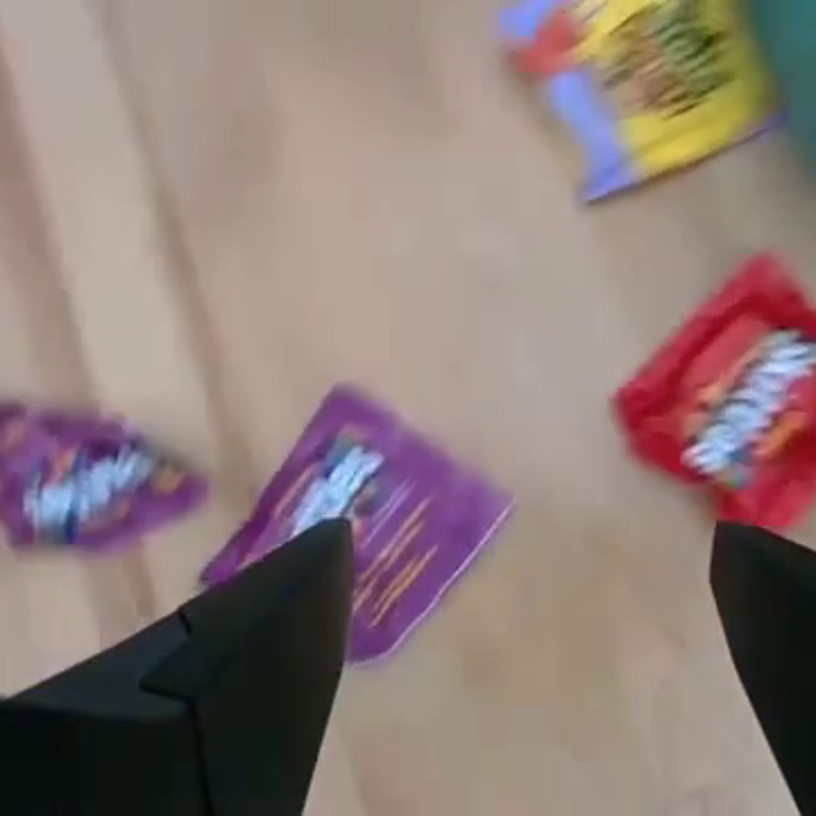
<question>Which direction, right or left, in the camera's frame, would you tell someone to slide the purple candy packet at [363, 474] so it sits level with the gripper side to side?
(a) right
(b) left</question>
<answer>(a) right</answer>
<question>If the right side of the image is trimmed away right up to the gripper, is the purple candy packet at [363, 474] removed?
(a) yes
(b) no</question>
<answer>(b) no</answer>
